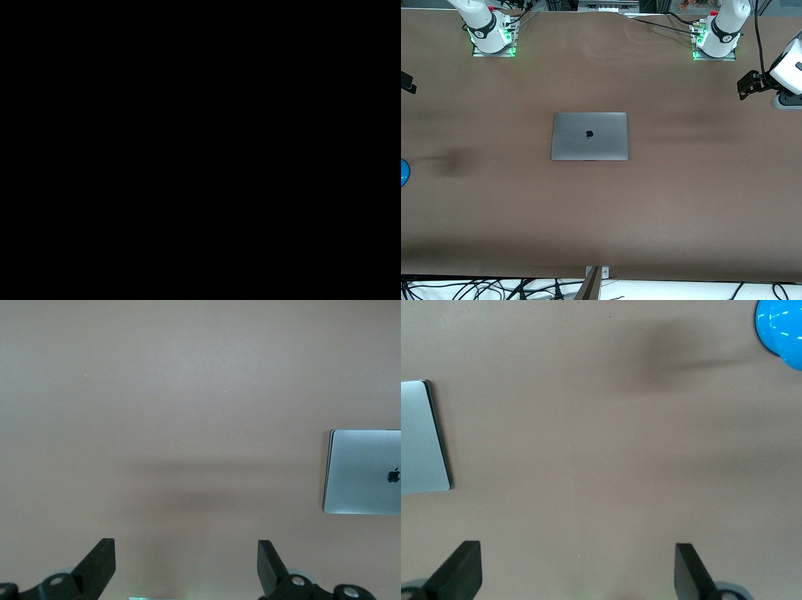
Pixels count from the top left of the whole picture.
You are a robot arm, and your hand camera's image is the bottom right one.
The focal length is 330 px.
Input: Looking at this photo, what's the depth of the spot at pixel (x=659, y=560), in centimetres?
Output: 68.3 cm
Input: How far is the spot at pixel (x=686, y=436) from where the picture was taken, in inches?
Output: 23.7 in
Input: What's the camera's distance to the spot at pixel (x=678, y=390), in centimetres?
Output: 57.6 cm
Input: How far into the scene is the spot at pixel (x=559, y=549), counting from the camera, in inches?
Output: 26.7 in
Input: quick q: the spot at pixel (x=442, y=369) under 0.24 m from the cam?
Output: no
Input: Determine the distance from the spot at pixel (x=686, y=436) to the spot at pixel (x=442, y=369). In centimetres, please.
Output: 45.1 cm
